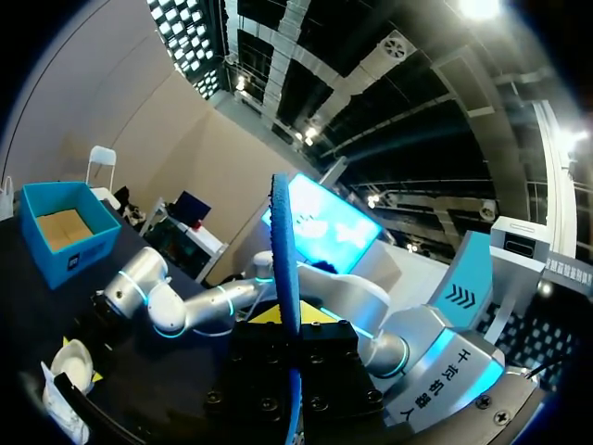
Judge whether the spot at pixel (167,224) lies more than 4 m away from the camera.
No
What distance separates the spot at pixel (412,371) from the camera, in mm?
Around 315 mm
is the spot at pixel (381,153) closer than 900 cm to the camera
Yes
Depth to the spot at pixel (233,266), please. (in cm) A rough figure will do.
Around 213 cm
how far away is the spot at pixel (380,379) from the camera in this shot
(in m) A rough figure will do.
Around 0.38 m
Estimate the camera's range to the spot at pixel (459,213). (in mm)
Around 4917 mm
